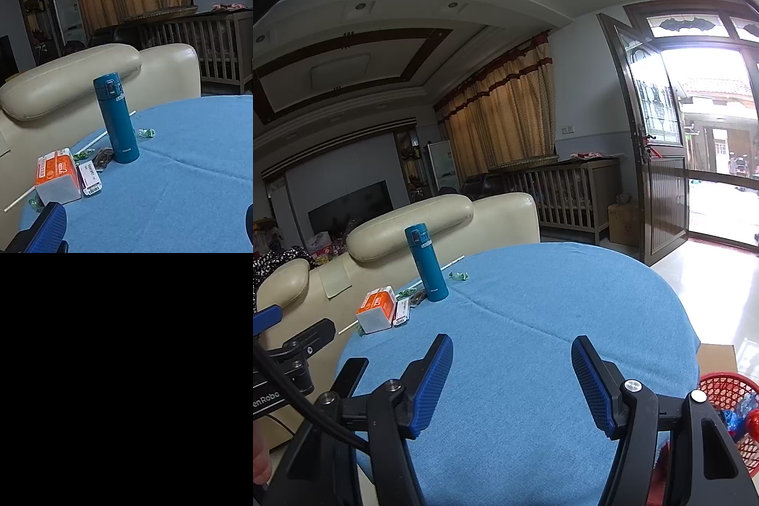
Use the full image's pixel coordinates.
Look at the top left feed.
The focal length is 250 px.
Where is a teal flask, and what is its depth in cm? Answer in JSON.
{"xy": [116, 119], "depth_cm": 56.7}
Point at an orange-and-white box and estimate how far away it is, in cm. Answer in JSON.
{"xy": [57, 176], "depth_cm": 49.0}
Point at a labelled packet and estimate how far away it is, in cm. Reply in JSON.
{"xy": [89, 180], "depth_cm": 55.4}
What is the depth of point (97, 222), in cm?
45.4
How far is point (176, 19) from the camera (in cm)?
224.7
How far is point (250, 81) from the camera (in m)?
2.296
